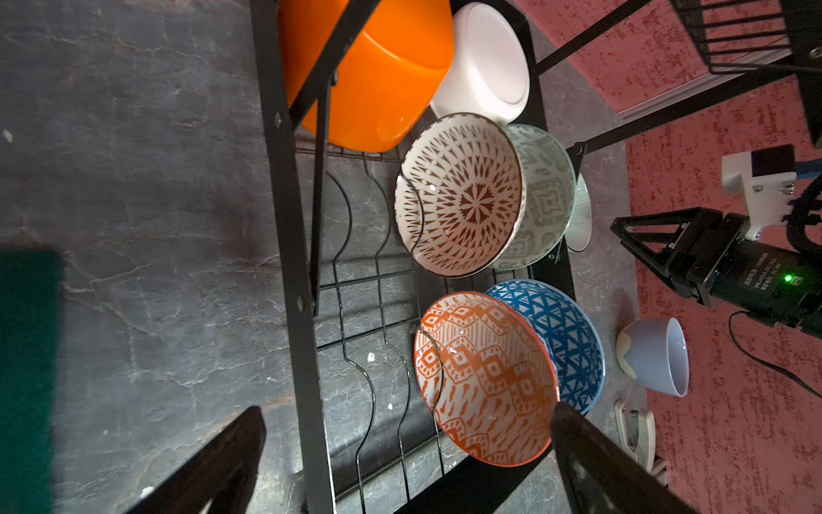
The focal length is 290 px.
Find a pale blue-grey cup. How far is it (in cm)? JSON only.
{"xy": [652, 350], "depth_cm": 46.2}
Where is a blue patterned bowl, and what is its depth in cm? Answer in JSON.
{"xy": [563, 327], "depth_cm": 23.4}
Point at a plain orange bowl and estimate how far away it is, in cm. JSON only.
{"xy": [395, 65], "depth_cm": 16.0}
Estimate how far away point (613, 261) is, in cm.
56.1
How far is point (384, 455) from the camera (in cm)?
23.6
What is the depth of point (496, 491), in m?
0.216
